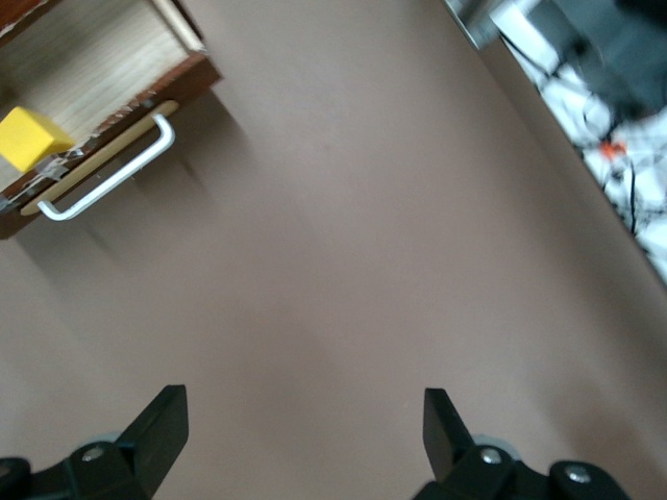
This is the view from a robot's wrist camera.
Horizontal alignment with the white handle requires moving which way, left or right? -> That's left.
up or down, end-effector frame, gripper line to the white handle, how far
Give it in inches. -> It's 6.1 in up.
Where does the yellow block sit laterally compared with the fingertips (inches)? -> Roughly 11.7 in to the left for the yellow block.
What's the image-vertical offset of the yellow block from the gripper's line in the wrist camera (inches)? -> Moving 5.8 in up aligns it.
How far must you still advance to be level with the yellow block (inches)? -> Roughly 10.5 in ahead of the tips.
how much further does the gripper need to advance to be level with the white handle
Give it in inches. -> 11.7 in.
